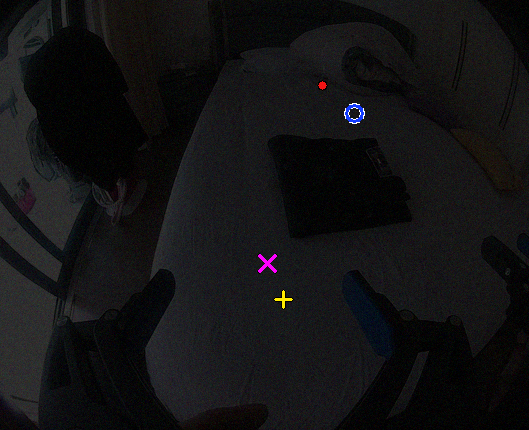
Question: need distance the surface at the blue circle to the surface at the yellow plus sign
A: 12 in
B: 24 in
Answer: B

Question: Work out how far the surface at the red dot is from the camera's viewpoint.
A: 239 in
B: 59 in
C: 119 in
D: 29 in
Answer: D

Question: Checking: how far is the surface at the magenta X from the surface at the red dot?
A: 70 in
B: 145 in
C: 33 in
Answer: C

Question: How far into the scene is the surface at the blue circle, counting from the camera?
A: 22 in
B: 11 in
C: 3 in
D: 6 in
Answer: A

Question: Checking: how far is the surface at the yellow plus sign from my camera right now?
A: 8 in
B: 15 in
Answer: A

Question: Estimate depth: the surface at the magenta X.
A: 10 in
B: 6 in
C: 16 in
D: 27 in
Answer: A

